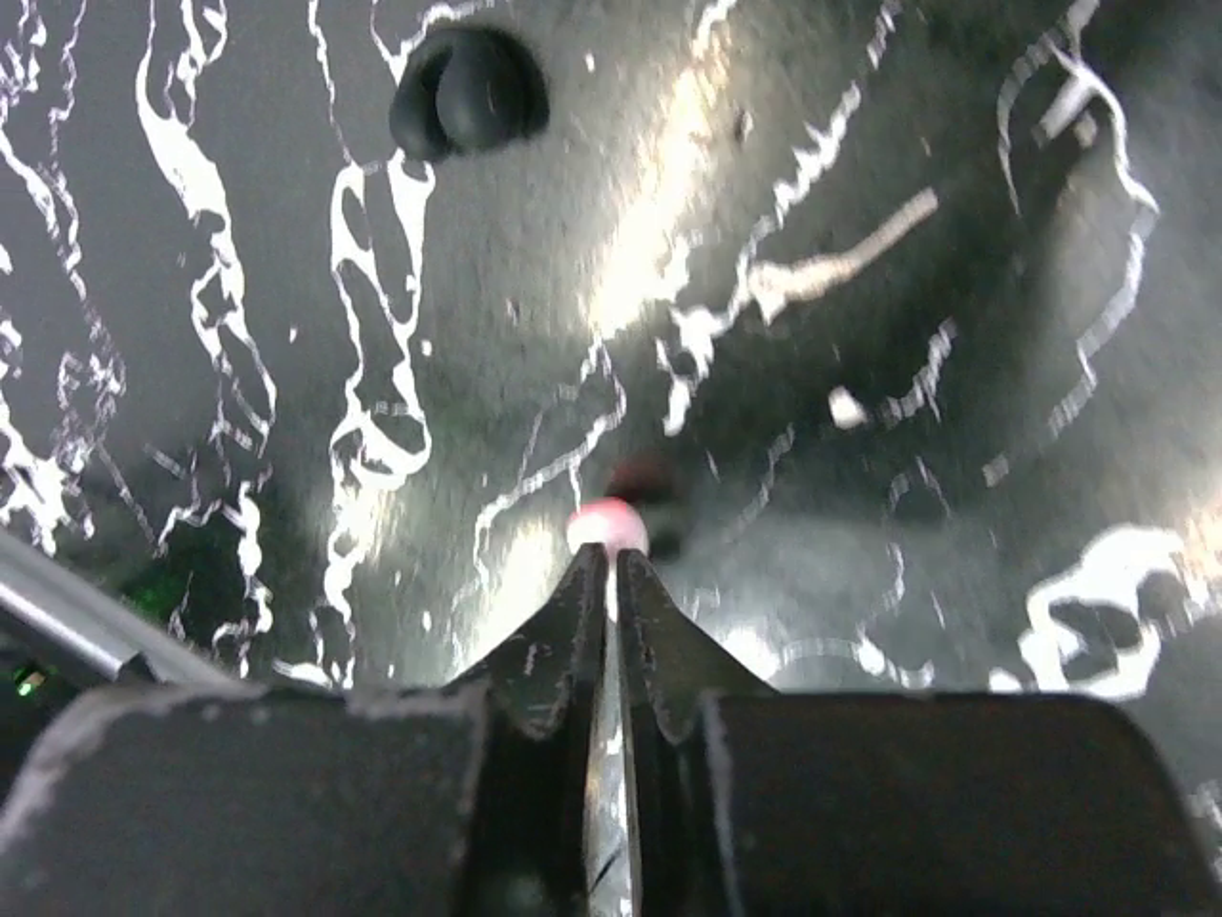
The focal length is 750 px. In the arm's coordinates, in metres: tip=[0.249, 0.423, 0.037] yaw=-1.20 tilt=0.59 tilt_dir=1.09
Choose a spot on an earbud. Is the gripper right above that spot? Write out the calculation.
Earbud: pixel (464, 86)
Where the gripper would land: (626, 543)
Gap right in the picture ≈ -0.026 m
Gap up in the picture ≈ 0.086 m
Picture right, in the arm's axes = (cos(yaw), sin(yaw)) = (cos(-1.20), sin(-1.20)) = (0.362, -0.932)
Picture up, in the arm's axes = (-sin(yaw), cos(yaw)) = (0.932, 0.362)
Move = gap right × picture right + gap up × picture up = -0.026 × (0.362, -0.932) + 0.086 × (0.932, 0.362) = (0.071, 0.055) m
Target = tip + move = (0.249, 0.423) + (0.071, 0.055) = (0.320, 0.478) m
Distance to move = √(0.071² + 0.055²) = 0.090 m
Lined up (within 0.02 m)? 0.090 ≥ 0.02, so no
